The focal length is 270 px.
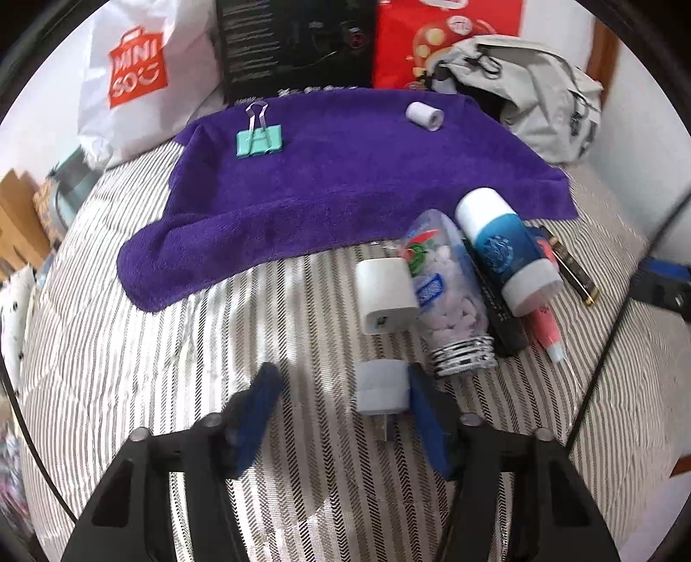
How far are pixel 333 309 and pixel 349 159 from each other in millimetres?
143

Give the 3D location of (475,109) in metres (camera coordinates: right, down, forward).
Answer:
(0.170, -0.241, 0.239)

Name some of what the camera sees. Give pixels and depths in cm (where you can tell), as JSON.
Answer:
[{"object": "red bag", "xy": [432, 34]}, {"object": "white tape roll", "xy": [425, 115], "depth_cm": 22.9}, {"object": "white Miniso bag", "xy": [138, 73]}, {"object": "small white USB adapter", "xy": [382, 389], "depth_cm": 10.0}, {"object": "teal binder clip", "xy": [258, 141], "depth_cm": 20.6}, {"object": "purple towel", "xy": [345, 185]}]

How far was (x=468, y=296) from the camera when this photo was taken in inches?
4.21

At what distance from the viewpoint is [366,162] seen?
20.4 centimetres

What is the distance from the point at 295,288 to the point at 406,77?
0.344 metres

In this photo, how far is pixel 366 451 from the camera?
0.344 feet

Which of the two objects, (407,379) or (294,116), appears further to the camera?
(294,116)

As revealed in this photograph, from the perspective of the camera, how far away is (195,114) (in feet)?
0.830

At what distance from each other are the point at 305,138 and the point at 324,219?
5.83 inches

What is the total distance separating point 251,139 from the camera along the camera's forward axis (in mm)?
204

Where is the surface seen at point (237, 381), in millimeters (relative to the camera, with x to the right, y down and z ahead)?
(-52, 41, 120)

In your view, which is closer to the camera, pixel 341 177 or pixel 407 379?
pixel 407 379

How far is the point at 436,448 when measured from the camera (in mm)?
70

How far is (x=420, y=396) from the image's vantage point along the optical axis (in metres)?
0.091

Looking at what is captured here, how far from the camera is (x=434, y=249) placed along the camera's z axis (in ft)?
0.385

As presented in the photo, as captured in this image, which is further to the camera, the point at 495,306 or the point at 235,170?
the point at 235,170

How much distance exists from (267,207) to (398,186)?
73mm
